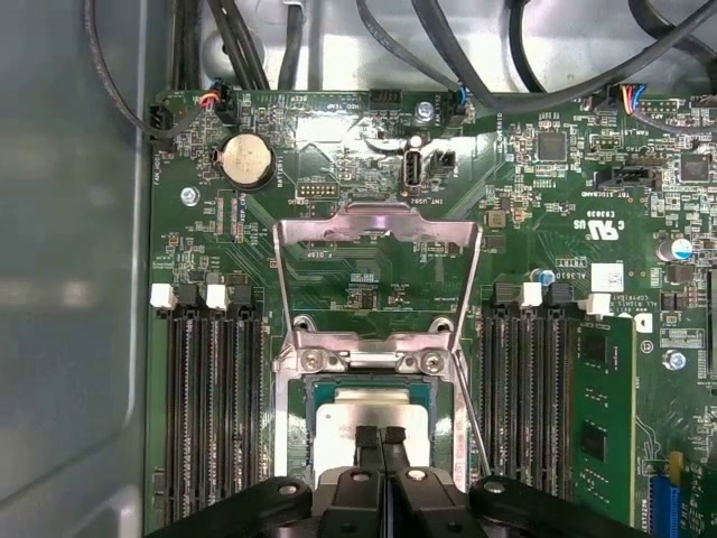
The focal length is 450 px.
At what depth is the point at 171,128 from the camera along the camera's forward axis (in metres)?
0.17

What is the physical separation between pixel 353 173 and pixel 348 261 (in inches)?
1.41

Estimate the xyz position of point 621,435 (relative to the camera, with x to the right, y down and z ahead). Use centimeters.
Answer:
(8.8, 5.4, 14.6)

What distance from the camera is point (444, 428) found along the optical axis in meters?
0.17

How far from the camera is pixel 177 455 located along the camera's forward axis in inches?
6.86

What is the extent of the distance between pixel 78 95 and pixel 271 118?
6.8 centimetres

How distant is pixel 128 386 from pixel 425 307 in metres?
0.12

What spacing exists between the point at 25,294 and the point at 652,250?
8.52 inches

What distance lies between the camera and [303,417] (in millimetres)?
174

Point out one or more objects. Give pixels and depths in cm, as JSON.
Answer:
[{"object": "cpu", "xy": [337, 424], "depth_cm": 16.0}, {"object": "cover", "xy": [337, 230], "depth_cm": 17.1}]

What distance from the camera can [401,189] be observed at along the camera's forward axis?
17.8 cm

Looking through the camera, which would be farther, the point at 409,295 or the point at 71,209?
the point at 409,295

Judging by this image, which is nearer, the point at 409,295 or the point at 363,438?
the point at 363,438

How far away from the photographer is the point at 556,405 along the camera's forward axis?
174 mm

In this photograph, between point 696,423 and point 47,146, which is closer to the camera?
point 47,146

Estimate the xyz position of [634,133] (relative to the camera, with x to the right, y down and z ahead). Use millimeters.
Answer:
(113, -57, 179)

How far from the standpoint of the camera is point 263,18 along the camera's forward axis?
0.20 m

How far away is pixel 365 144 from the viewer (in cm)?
18.0
